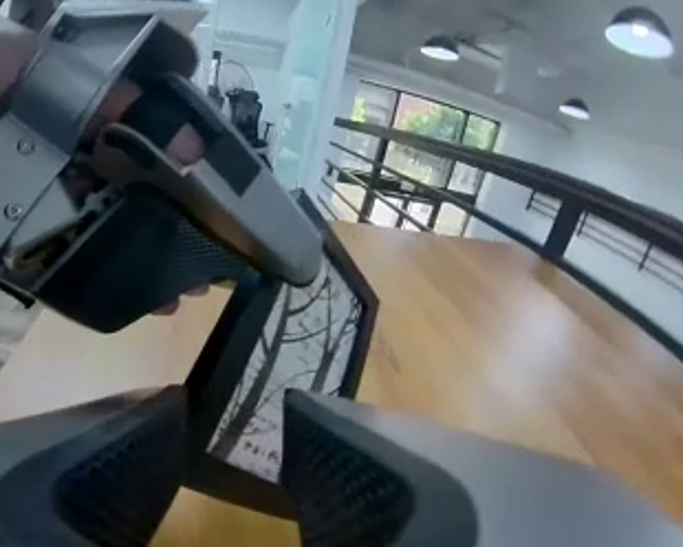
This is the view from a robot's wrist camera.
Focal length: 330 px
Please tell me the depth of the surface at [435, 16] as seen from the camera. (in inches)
153.2 in
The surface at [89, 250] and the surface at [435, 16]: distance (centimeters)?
528.8 cm
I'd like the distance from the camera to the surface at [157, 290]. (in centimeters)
13.1 cm
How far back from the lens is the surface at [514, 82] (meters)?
4.589 m
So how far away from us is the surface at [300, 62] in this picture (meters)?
2.774 m
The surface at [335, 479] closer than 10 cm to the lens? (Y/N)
Y
